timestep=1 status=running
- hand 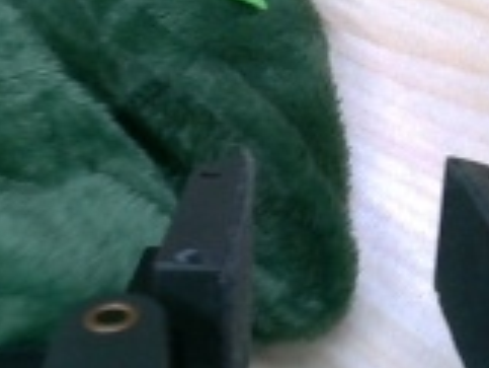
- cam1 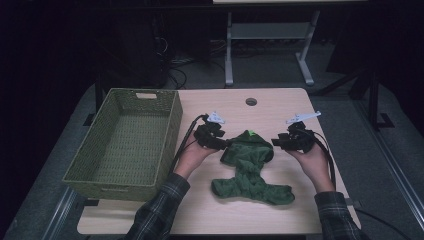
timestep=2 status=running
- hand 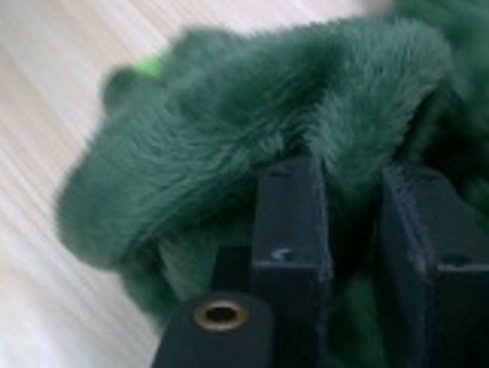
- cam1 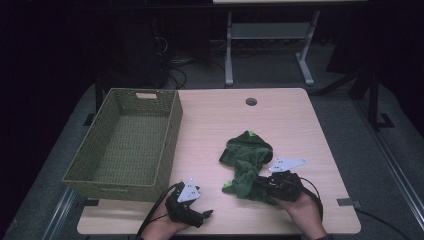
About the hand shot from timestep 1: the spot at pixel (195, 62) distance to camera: 162 millimeters
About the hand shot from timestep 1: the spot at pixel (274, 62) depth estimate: 165 millimeters
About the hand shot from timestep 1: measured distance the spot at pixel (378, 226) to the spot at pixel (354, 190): 13 millimeters
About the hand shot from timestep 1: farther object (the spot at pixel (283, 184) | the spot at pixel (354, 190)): the spot at pixel (354, 190)
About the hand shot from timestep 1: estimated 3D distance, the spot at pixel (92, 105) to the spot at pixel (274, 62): 47 millimeters
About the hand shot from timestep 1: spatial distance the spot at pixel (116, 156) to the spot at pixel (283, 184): 40 millimeters
